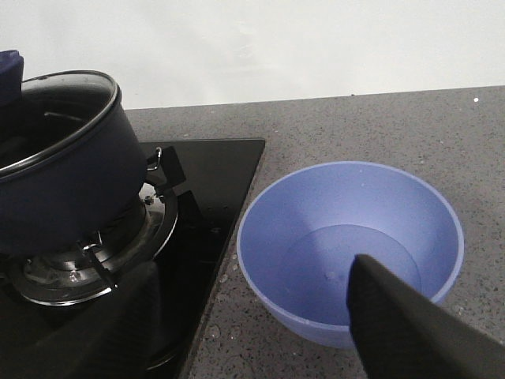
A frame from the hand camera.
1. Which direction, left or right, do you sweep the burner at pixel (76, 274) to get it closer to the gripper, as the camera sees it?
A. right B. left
A
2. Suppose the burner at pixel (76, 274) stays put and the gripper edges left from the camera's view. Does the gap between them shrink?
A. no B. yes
B
